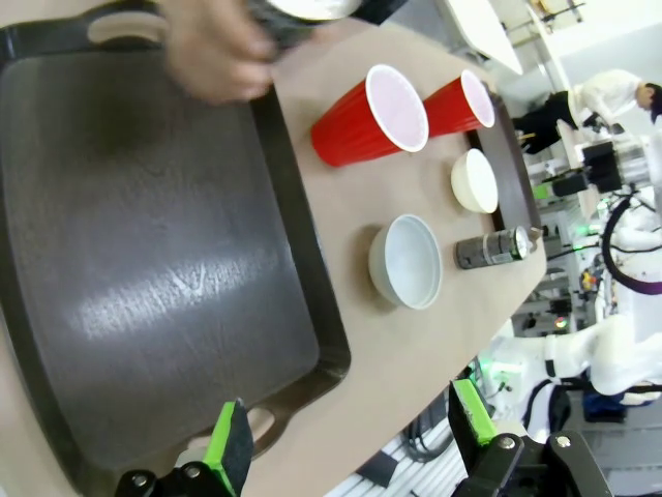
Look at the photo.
1. If an outpainting tool extended the scene outward past the cup seen at column 378, row 121, away from the can seen at column 502, row 247, which border would grow, right or left?
left
2. First claim: the can seen at column 502, row 247 is nearer the camera than the cup seen at column 378, row 121. Second claim: the cup seen at column 378, row 121 is nearer the camera than the can seen at column 502, row 247. Which is true, the second claim or the first claim?
the second claim
3. Should the photographer's focus distance for the can seen at column 502, row 247 be set nearer or farther compared with that for the cup seen at column 378, row 121?
farther
4. To touch the can seen at column 502, row 247 and then the cup seen at column 378, row 121, should the gripper travel to the left or right?
left
5. Which way, left or right, is the correct direction to pan the camera to centre the tray seen at column 167, row 292?
left
